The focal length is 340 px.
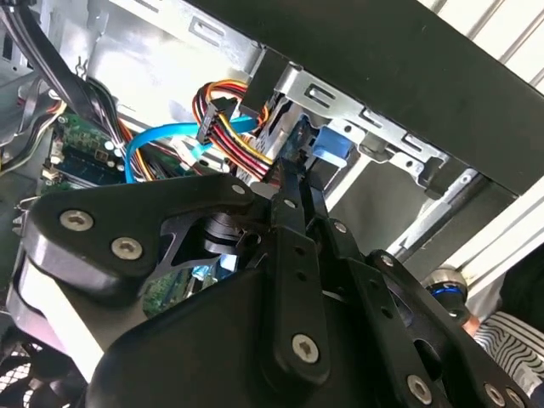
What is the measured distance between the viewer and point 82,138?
300mm

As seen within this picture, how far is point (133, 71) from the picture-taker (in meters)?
0.285

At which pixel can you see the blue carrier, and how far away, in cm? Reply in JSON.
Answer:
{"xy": [329, 147], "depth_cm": 15.0}

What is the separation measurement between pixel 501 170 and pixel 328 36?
0.311ft

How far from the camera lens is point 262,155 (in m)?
0.156

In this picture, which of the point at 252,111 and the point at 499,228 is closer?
the point at 252,111

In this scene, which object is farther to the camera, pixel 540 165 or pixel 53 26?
pixel 53 26

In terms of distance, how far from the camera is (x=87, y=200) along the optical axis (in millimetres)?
77

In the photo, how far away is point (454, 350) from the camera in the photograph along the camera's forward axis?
8.9cm

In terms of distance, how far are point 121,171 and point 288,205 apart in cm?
23.7

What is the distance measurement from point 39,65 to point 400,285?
0.189m

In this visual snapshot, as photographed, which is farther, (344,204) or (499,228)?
(499,228)

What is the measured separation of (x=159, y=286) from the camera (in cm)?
41.2

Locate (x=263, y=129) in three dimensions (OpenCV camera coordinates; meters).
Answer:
(-0.004, -0.045, 0.210)

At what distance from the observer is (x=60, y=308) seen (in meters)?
0.066

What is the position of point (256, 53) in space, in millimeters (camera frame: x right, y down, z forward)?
(-5, -53, 120)

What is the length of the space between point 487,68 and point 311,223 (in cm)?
8.4

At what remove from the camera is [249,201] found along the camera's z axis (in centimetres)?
11.3
